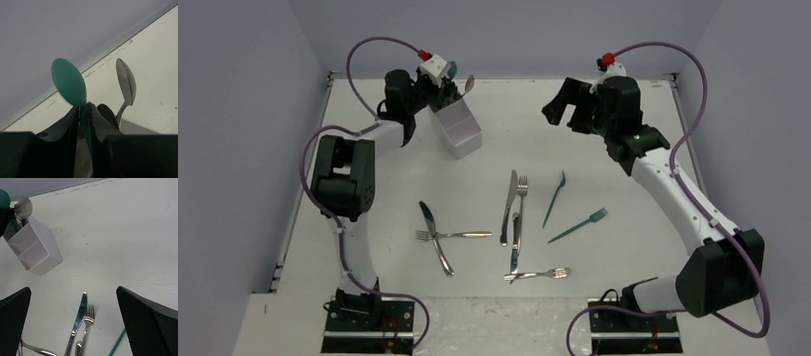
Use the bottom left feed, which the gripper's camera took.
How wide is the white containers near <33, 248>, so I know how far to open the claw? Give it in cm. 14 cm or so.
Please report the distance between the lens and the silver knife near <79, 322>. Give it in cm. Around 39 cm.
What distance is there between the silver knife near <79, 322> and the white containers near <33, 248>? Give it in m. That's roughly 0.24 m.
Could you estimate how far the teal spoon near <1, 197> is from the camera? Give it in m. Close to 0.34 m.
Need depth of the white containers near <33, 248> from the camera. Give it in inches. Approximately 16 in.
